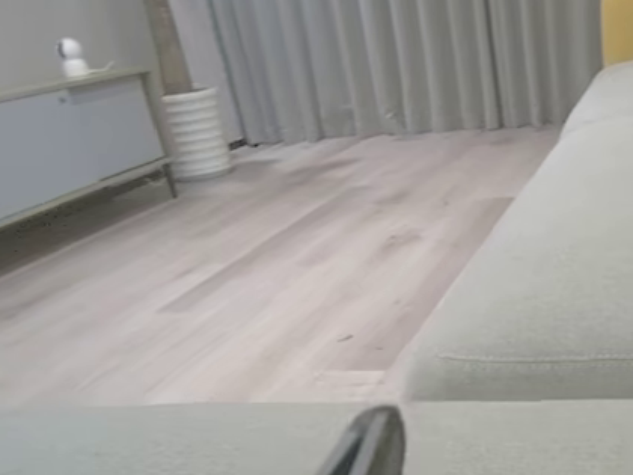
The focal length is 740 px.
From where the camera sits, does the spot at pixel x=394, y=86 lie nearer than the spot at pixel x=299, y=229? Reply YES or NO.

NO

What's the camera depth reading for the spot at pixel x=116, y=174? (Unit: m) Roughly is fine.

3.1

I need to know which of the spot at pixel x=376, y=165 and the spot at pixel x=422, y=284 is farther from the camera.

spot at pixel x=376, y=165

